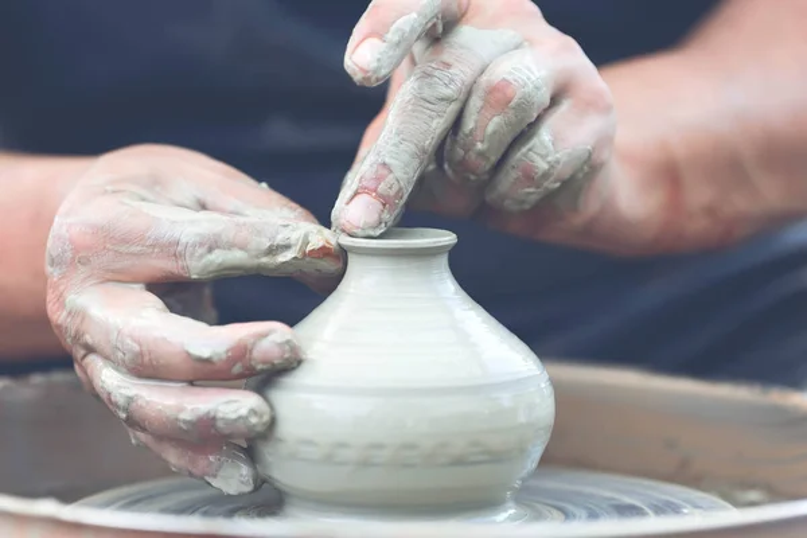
Prompt: Roughly how far is the pot neck near [400, 261] from the wet clay pot near [404, 396] in the actual scene?
A) 0.126 m B) 0.062 m C) 0.089 m D) 0.180 m
Response: B) 0.062 m

Prompt: Roughly how far is the pot rim near [401, 241] from pixel [116, 241] in the actual scene?
A) 0.079 m B) 0.124 m
Response: B) 0.124 m

Prompt: Roughly how far is pixel [266, 388] from pixel [667, 347] in the actual scene?
A) 0.392 m B) 0.225 m
Response: A) 0.392 m

Prompt: Is the pot rim in excess of 0.6 m from the lens?
A) Yes B) No
Response: A) Yes

Prompt: Looking at this photo, what's the depth of the wet clay pot?
A) 0.779 m B) 1.211 m
Response: A) 0.779 m

Prompt: From the camera, how far is the pot neck?
A) 0.403 m B) 0.814 m
Response: B) 0.814 m

Prompt: Which of the two, pixel [667, 347] or pixel [266, 388], is further from the camera?
A) pixel [667, 347] B) pixel [266, 388]
Response: A) pixel [667, 347]

Prompt: Work out how far pixel [708, 125] is from the camera's viewpoint.
A) 1.063 m B) 2.067 m C) 7.804 m D) 4.016 m
Response: A) 1.063 m

